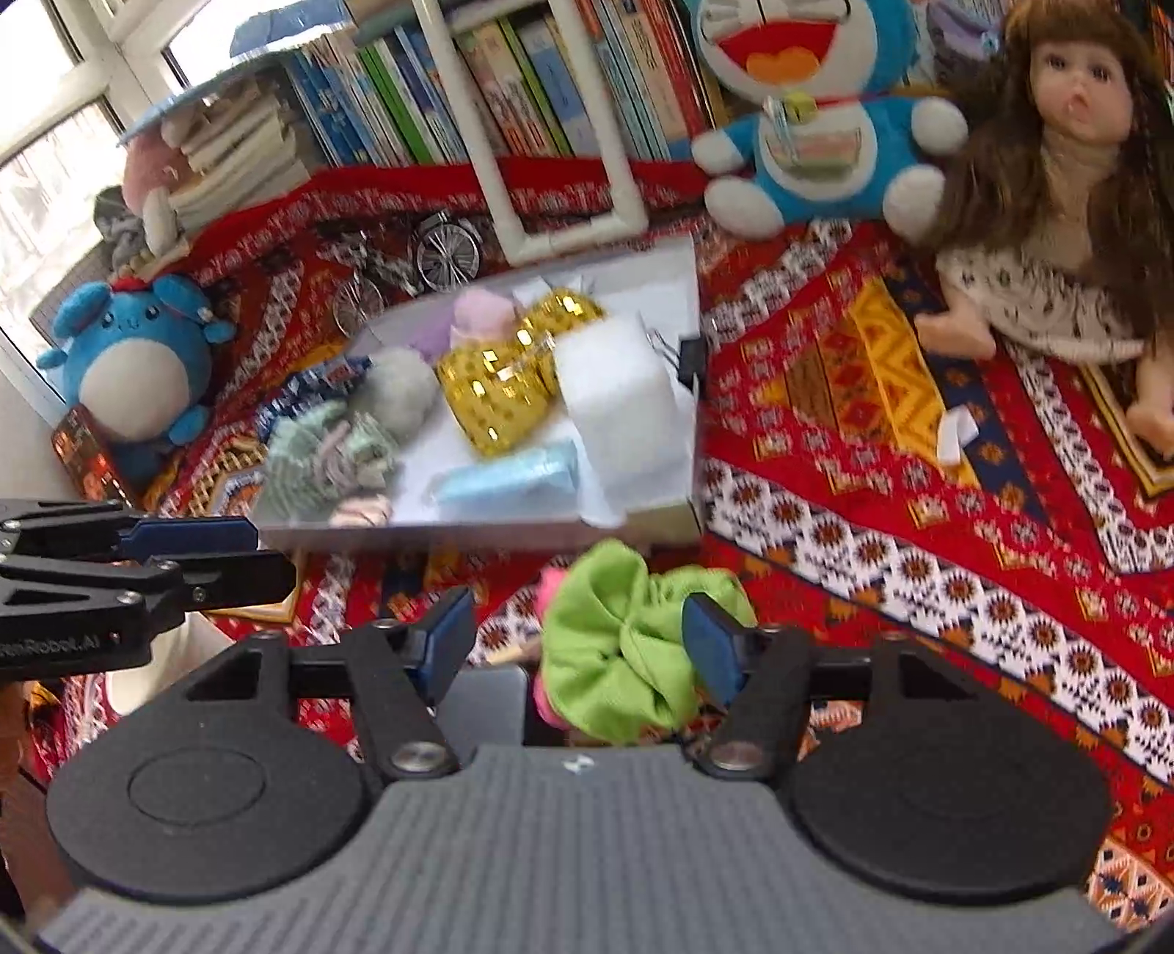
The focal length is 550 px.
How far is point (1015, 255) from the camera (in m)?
0.224
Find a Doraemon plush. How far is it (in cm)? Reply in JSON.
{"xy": [821, 64], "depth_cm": 25.6}
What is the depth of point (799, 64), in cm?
26.4
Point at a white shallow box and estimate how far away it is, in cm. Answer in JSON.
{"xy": [654, 282], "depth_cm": 37.5}
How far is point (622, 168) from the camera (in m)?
0.400
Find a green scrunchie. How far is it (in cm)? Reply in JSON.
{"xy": [617, 671], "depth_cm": 17.5}
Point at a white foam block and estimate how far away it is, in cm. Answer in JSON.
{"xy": [613, 382], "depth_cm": 23.7}
